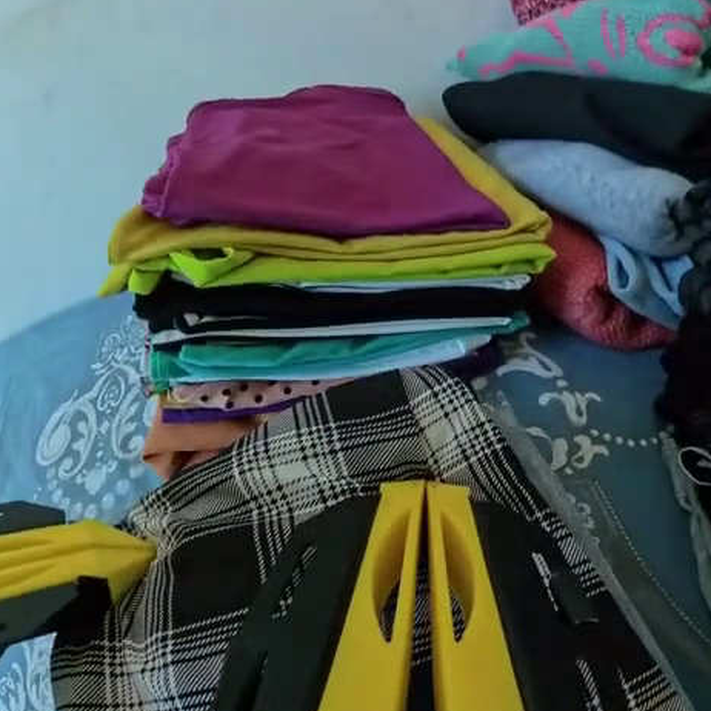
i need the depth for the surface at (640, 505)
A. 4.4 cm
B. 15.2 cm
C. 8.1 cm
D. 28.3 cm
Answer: D.
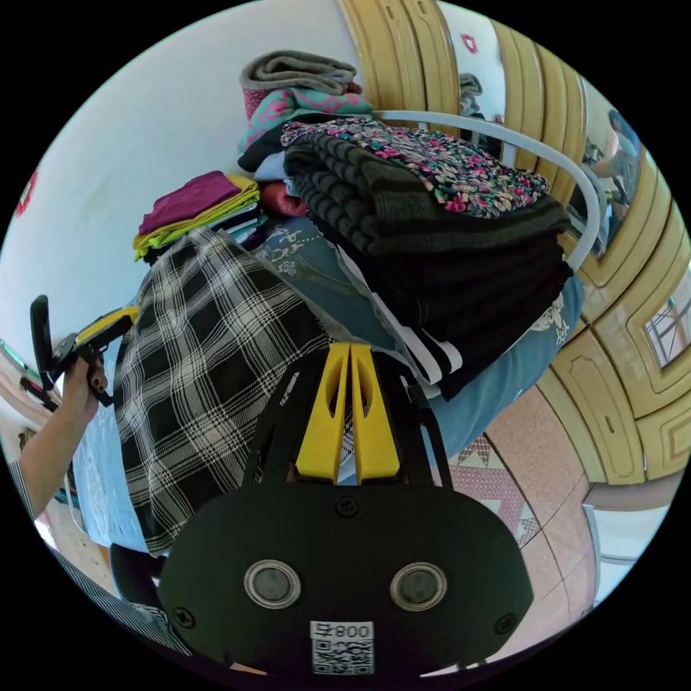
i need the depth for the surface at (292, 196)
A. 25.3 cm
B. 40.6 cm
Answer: B.
